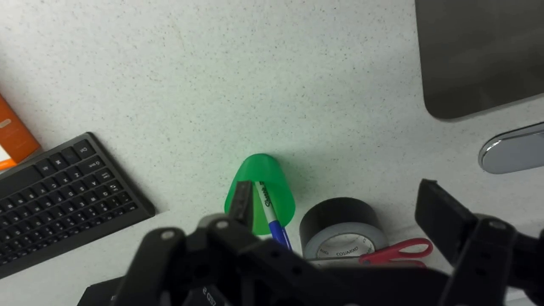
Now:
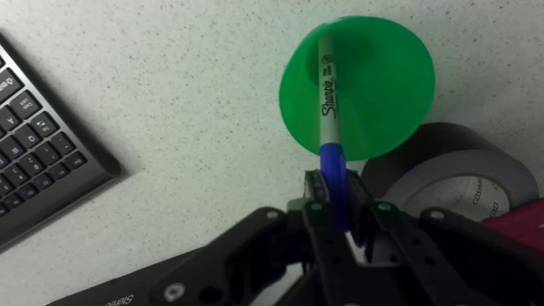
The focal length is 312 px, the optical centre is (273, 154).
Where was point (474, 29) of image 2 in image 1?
[365, 155]
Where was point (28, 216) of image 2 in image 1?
[93, 235]
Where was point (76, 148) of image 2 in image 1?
[132, 200]
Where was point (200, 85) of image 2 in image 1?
[210, 169]
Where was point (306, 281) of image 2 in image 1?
on the gripper
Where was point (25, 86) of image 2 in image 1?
[106, 165]
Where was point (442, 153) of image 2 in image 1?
[339, 222]
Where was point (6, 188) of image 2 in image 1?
[82, 219]
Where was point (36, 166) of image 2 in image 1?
[105, 208]
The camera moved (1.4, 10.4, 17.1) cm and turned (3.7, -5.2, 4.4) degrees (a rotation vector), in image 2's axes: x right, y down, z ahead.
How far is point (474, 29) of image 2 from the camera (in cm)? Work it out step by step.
Match in image 1: (365, 155)
Lens distortion: small
Corrected for the turn = (365, 155) rotated by (-3.7, 5.2, -4.4) degrees = (397, 167)
Disparity in y = 167 - 29 = 138 px
Pixels from centre = 167 - 154 = 13 px
Depth = (focal length × move down - pixels from centre × move ahead) / disparity = (312 × 10.4 - 13 × 17.1) / 138 = (3244.8 - 222.3) / 138 = 3022.5 / 138 = 21.9 cm
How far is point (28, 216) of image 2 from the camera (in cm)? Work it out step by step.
Match in image 1: (93, 235)
Lens distortion: small
Corrected for the turn = (93, 235) rotated by (-3.7, 5.2, -4.4) degrees = (133, 265)
Disparity in x = 133 - 28 = 105 px
Pixels from centre = 133 - 273 = -140 px
Depth = (focal length × move right - pixels from centre × move ahead) / disparity = (312 × 1.4 - (-140) × 17.1) / 105 = (436.8 - (-2394)) / 105 = 2830.8 / 105 = 27.0 cm
